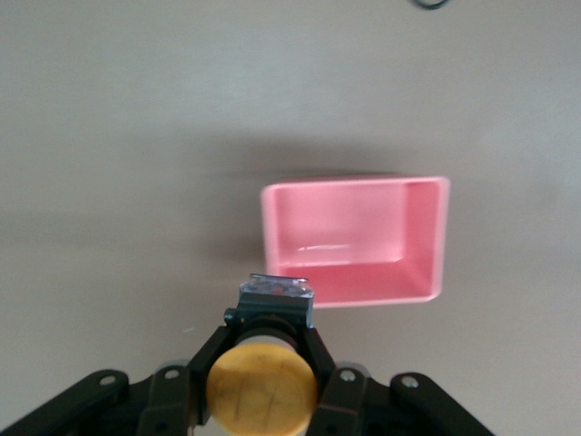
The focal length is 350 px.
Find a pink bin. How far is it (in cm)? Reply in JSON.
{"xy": [363, 238], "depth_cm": 36.1}
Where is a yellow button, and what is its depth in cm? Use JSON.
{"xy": [261, 389], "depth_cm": 12.4}
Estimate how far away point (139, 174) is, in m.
0.334
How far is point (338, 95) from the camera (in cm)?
32.4
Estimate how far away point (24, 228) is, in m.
0.342
